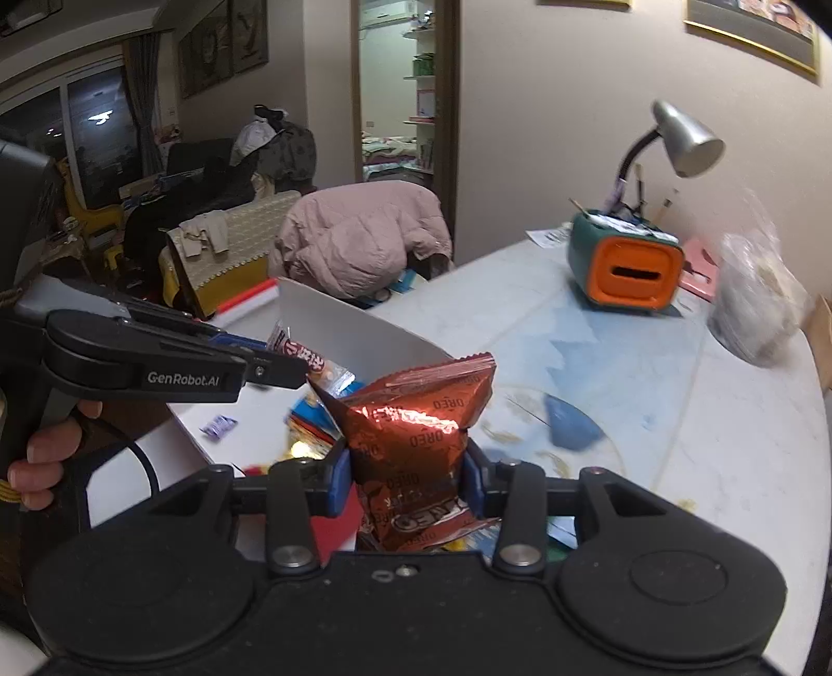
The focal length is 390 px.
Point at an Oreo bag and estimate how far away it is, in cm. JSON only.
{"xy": [416, 432], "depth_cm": 12.1}
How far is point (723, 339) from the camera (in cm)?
53.5
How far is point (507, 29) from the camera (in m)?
0.852
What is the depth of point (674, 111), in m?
0.532
